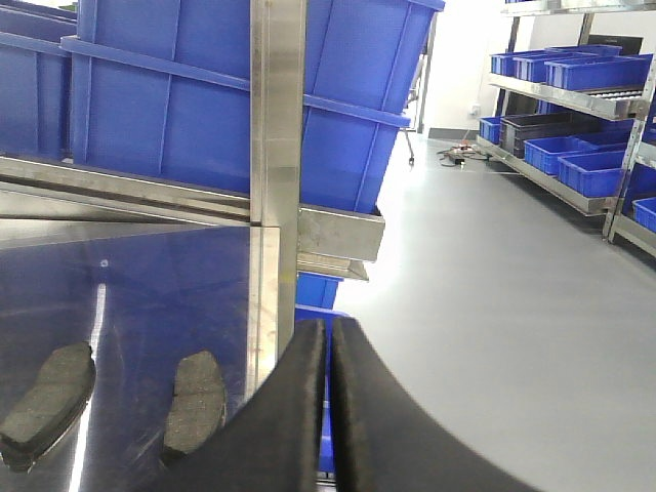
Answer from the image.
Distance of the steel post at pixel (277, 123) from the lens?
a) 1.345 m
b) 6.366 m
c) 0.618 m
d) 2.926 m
c) 0.618 m
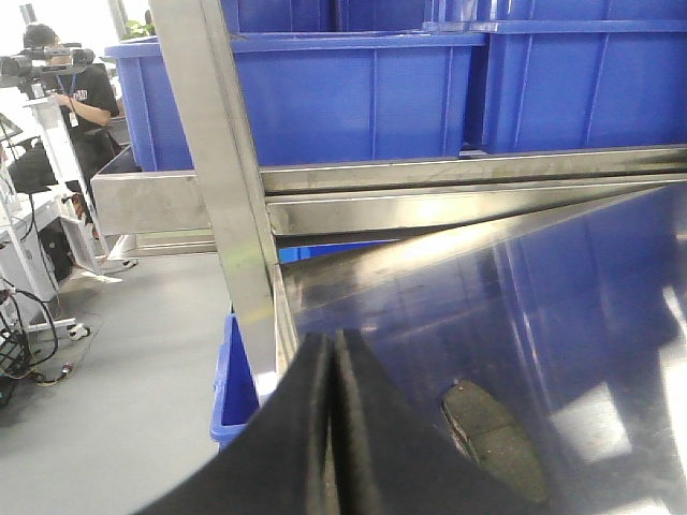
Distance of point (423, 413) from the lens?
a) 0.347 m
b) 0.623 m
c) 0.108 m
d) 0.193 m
a) 0.347 m
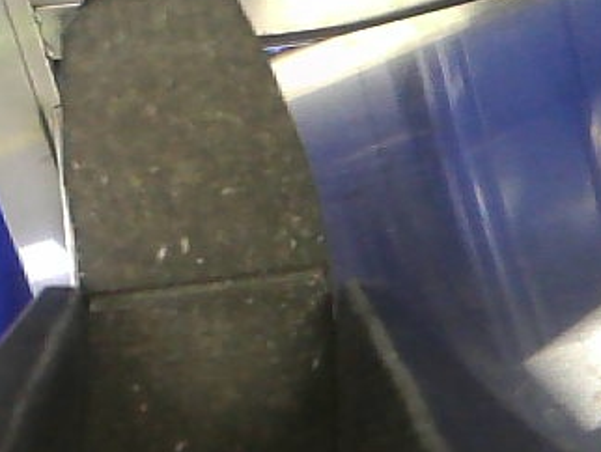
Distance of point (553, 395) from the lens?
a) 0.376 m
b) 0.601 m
a) 0.376 m
